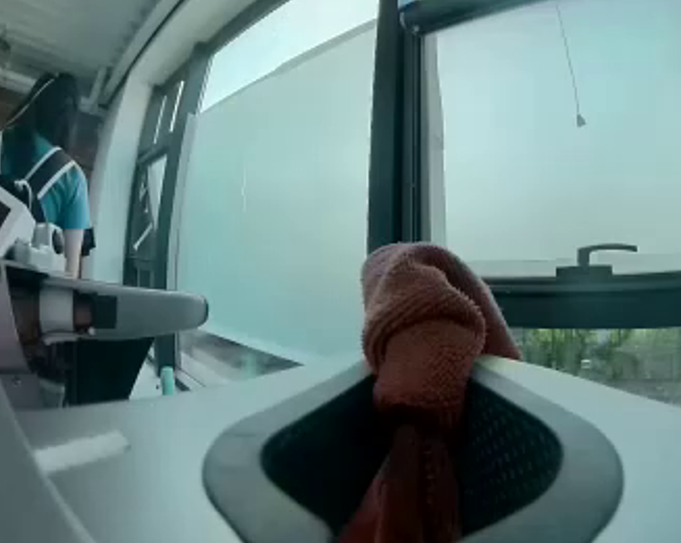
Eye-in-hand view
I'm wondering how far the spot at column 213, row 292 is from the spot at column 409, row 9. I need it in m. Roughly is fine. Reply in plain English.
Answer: That's roughly 1.5 meters.
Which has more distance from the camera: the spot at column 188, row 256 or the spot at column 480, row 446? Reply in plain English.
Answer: I'd go with the spot at column 188, row 256.
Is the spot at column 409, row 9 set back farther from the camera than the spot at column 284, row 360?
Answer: no
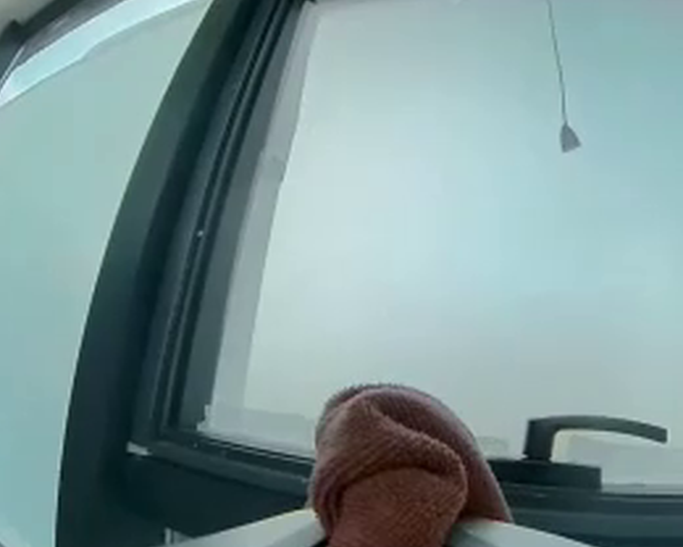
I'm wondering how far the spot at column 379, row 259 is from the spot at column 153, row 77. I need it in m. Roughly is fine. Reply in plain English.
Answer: That's roughly 0.7 meters.
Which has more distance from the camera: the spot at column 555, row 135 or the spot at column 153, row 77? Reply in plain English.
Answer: I'd go with the spot at column 153, row 77.
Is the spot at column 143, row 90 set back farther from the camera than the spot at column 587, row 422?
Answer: yes
